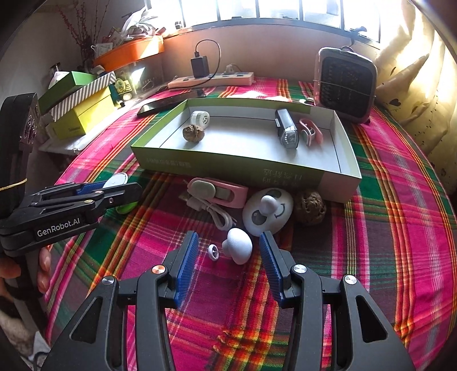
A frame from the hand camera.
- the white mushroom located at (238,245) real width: 2.0 centimeters
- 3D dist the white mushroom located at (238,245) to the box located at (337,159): 16.4 centimeters
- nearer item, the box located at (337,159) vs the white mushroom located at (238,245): the white mushroom
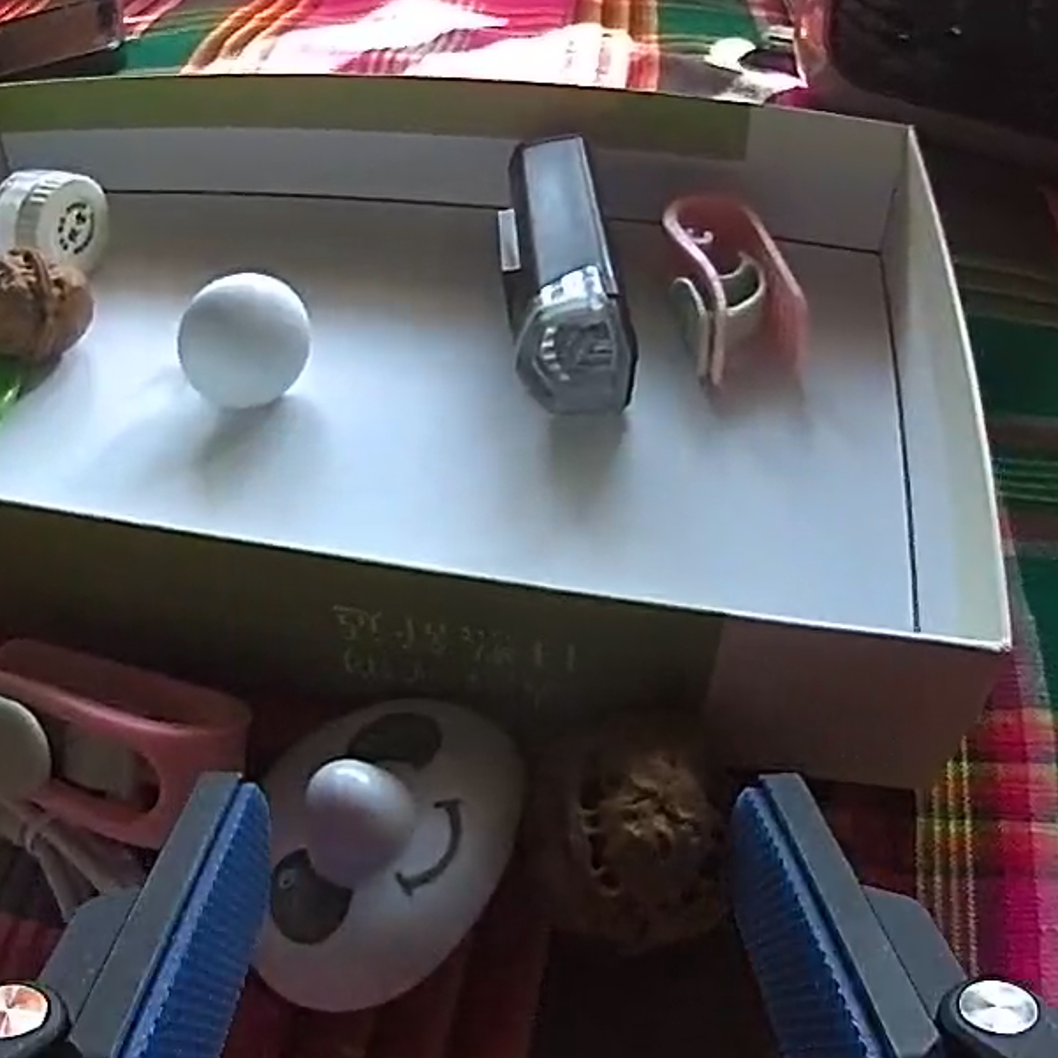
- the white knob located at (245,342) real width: 2.6 centimeters
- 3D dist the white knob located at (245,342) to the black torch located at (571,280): 6.1 centimeters
